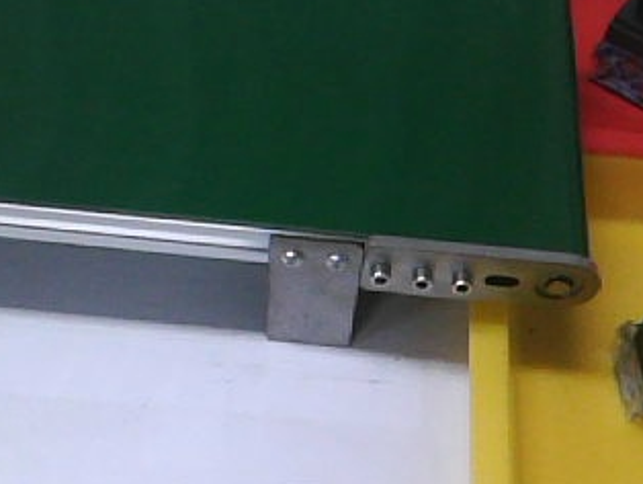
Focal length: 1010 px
Camera distance of point <142, 21>? Report lengths in inches. Digits only.
15.8
please estimate depth for point <17, 392>
Report lengths in inches. Digits only.
15.0
What is the depth value of point <261, 214>? Report lengths in inches. Digits only.
13.8
Please give distance of point <256, 52> from point <13, 39>. Report lengths in inches. Digits only.
3.7
Estimate the camera's range to point <13, 39>. Report lengths in inches. Digits only.
15.4
